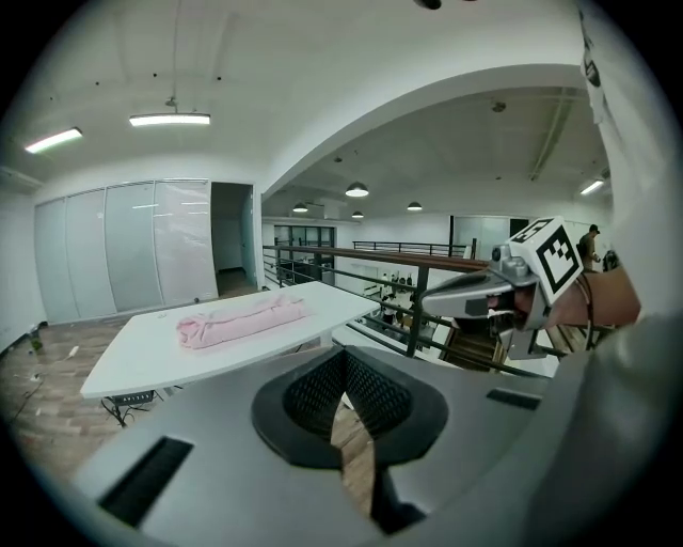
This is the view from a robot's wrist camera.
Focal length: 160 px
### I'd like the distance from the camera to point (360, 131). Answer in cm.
129.1 cm

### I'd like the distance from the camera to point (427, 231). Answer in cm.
644.7 cm

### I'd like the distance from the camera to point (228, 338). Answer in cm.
44.8 cm

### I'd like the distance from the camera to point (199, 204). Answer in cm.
237.0 cm

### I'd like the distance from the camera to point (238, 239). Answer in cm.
541.9 cm

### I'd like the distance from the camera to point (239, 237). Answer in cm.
543.4 cm

